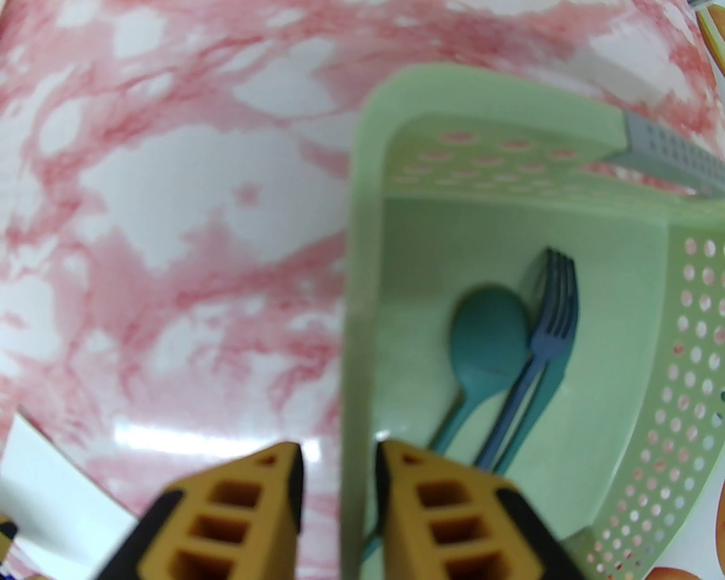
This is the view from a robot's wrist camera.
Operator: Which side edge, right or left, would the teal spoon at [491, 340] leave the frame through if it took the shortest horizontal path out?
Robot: Right.
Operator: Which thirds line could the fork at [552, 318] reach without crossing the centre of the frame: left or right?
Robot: Right.
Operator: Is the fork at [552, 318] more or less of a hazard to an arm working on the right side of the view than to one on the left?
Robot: More.
